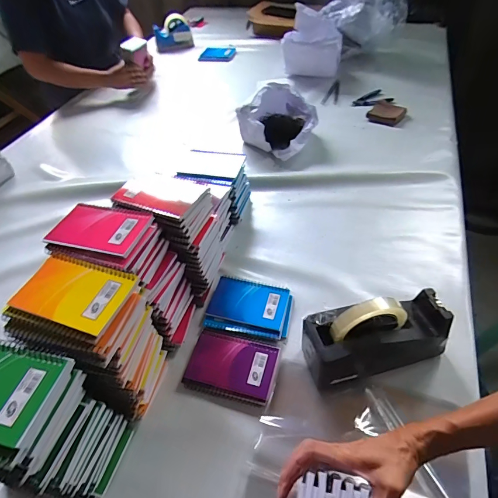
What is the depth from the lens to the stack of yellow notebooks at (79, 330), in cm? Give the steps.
Edges: (13, 294), (153, 397)
Physical size across the view ≈ 23.5 cm
Apparent size = √((153 − 13)² + (397 − 294)²) = 174 px
Focal length ≈ 350 px
Distance from the camera = focal length × physical size / apparent size = 350 × 23.5 / 174 = 47.3 cm
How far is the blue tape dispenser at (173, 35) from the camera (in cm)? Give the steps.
Edges: (169, 14), (177, 51)
Physical size across the view ≈ 15.9 cm
Apparent size = √((177 − 169)² + (51 − 14)²) = 38 px
Distance from the camera = focal length × physical size / apparent size = 350 × 15.9 / 38 = 146.4 cm
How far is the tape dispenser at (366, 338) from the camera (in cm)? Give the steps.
Edges: (303, 356), (452, 313)
Physical size across the view ≈ 22.3 cm
Apparent size = √((452 − 303)² + (356 − 313)²) = 155 px
Distance from the camera = focal length × physical size / apparent size = 350 × 22.3 / 155 = 50.4 cm
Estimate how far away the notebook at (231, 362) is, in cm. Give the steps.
Edges: (190, 356), (276, 378)
Physical size across the view ≈ 13.7 cm
Apparent size = √((276 − 190)² + (378 − 356)²) = 89 px
Distance from the camera = focal length × physical size / apparent size = 350 × 13.7 / 89 = 53.9 cm
